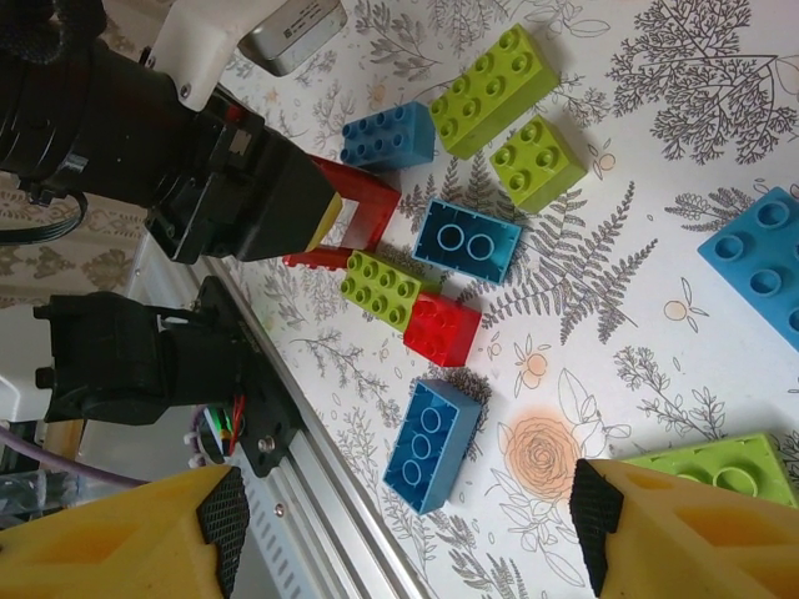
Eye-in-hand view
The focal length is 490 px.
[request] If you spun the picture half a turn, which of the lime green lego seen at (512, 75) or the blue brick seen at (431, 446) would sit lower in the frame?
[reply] the lime green lego
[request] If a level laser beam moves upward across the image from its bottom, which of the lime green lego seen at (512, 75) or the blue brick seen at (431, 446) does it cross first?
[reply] the blue brick
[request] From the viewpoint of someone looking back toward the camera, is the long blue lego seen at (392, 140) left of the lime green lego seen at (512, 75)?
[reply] no
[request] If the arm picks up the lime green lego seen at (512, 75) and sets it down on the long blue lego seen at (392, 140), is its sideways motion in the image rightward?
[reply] no
